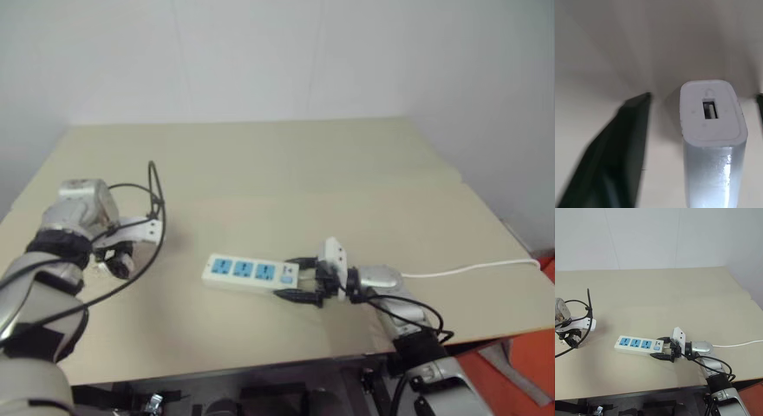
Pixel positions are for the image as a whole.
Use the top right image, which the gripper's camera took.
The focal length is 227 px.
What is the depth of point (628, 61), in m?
0.092
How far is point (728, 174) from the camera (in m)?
0.086
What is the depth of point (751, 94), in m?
0.106
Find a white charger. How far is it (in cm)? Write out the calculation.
Position in the image: (712, 140)
Opposite edges: (683, 150), (745, 145)
Apparent span = sqrt((745 - 683)**2 + (150 - 145)**2) = 62 px
Actual span ~ 2.2 cm
Depth = focal length * actual span / apparent span = 227 * 2.2 / 62 = 8.1 cm
